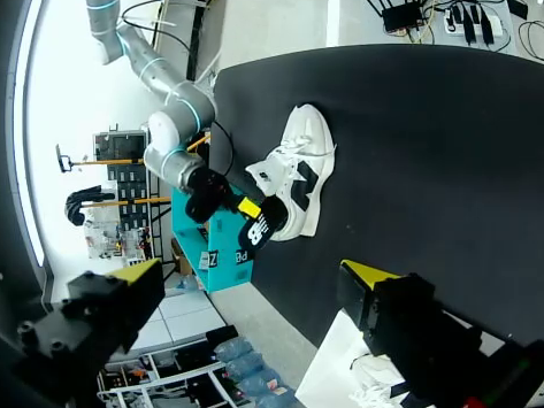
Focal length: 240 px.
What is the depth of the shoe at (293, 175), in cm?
47.1
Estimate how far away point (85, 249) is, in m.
3.002
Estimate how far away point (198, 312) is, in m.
2.954
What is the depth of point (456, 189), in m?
0.255
